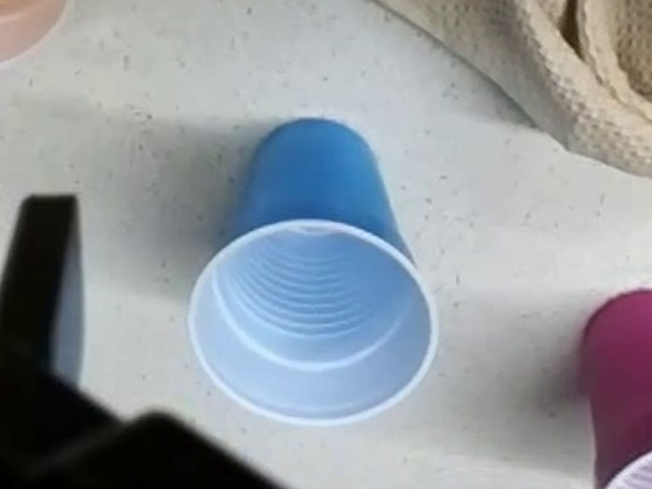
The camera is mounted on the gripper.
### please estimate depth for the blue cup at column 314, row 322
0.495 m

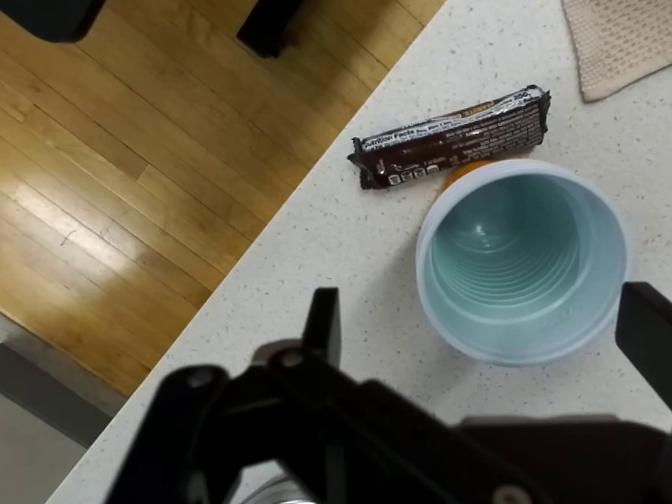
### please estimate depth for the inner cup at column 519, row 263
0.315 m

